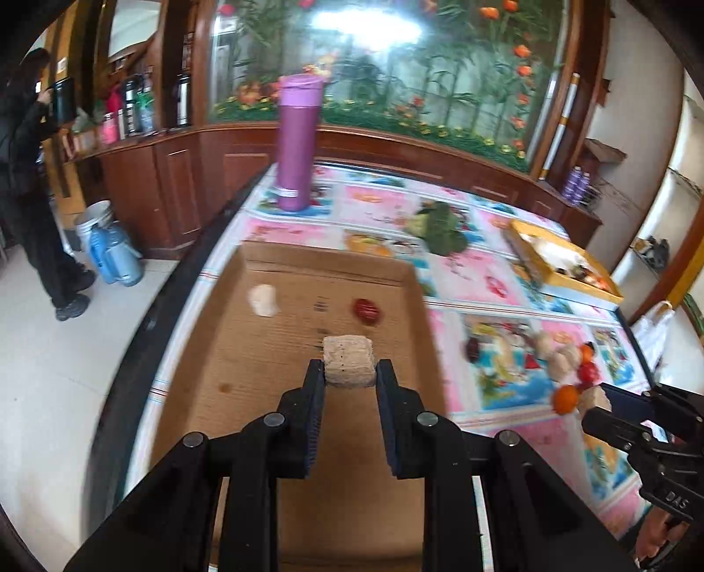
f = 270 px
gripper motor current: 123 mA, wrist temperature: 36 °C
Operator: Compare the depth of the block seen at (349, 361) and the cardboard tray seen at (247, 379). Which is farther?
Robot: That would be the cardboard tray.
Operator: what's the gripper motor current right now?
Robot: the gripper motor current is 123 mA.
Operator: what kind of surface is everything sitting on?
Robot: it's a table with a colorful patterned cover.
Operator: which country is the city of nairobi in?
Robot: kenya
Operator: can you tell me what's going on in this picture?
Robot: a black gripper is holding a pale, rough-looking block over a shallow cardboard box, with a purple flask and various small items around it and a person standing off to the left.
Operator: The point at (126, 229) and the table seen at (379, 203): which is further from the camera?
Robot: The more distant is the point at (126, 229).
Operator: is the point at (450, 433) closer than 4 cm to the camera
(yes/no)
Robot: No.
